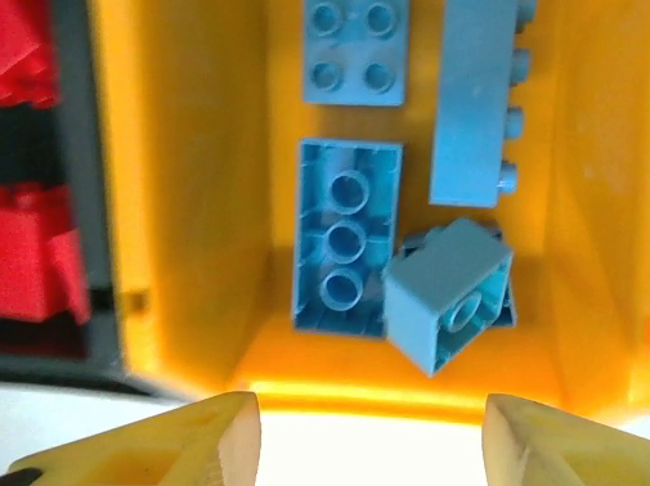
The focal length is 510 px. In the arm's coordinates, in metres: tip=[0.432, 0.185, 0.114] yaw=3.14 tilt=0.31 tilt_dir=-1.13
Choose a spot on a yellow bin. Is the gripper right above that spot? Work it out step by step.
Yellow bin: pixel (612, 187)
Where the gripper would land: (395, 326)
Error right in the image ≈ 0.050 m
Error up in the image ≈ 0.041 m
Image right, in the arm's axes = (cos(yaw), sin(yaw)) = (cos(3.14), sin(3.14)) = (-1.000, 0.002)
Image up, in the arm's axes = (-sin(yaw), cos(yaw)) = (-0.002, -1.000)
Move = error right × image right + error up × image up = 0.050 × (-1.000, 0.002) + 0.041 × (-0.002, -1.000) = (-0.050, -0.041) m
Target = tip + move = (0.432, 0.185) + (-0.050, -0.041) = (0.382, 0.144) m
Distance to move = √((-0.050)² + (-0.041)²) = 0.065 m
Lined up (within 0.02 m)? 0.065 ≥ 0.02, so no
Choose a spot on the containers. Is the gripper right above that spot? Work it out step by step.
Containers: pixel (201, 122)
Where the gripper would land: (395, 326)
Error right in the image ≈ -0.051 m
Error up in the image ≈ 0.056 m
Image right, in the arm's axes = (cos(yaw), sin(yaw)) = (cos(3.14), sin(3.14)) = (-1.000, 0.002)
Image up, in the arm's axes = (-sin(yaw), cos(yaw)) = (-0.002, -1.000)
Move = error right × image right + error up × image up = -0.051 × (-1.000, 0.002) + 0.056 × (-0.002, -1.000) = (0.051, -0.056) m
Target = tip + move = (0.432, 0.185) + (0.051, -0.056) = (0.483, 0.129) m
Distance to move = √(0.051² + (-0.056)²) = 0.076 m
Lined up (within 0.02 m)? 0.076 ≥ 0.02, so no
